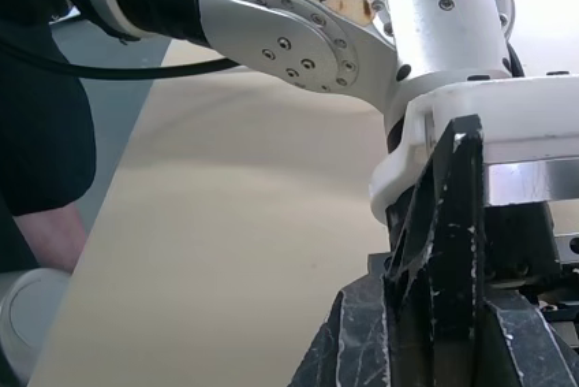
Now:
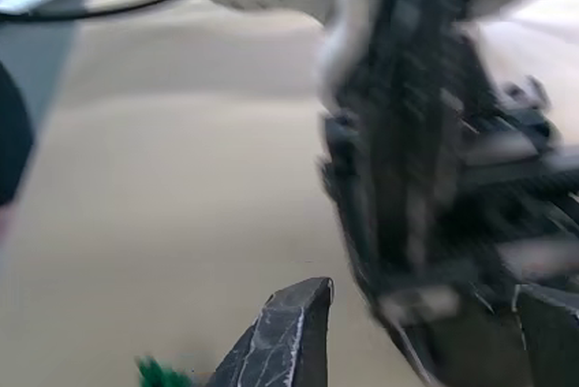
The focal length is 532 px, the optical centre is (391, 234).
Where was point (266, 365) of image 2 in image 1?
on the gripper
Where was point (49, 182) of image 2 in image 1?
[105, 254]
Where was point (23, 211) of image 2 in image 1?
[78, 284]
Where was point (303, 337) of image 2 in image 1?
on the gripper
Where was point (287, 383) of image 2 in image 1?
on the gripper
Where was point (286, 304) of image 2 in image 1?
on the gripper
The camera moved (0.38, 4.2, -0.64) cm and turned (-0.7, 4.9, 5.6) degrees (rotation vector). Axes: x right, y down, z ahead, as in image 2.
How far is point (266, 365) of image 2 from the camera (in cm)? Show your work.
Same point in image 1: it moves with the camera, so can't triangulate
Estimated depth ≈ 6.7 cm
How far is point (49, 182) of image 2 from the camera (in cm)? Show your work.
Same point in image 1: (105, 254)
Lens distortion: small
With the camera's turn undone = (105, 254) rotated by (0.7, -4.9, -5.6) degrees = (47, 280)
Disparity in y = 280 - 182 = 98 px
Pixels from centre = 280 - 234 = 46 px
Depth = (focal length * move down - pixels from centre * move ahead) / disparity = (532 * 4.2 - 46 * (-0.64)) / 98 = (2234.4 - (-29.44)) / 98 = 2263.84 / 98 = 23.1 cm
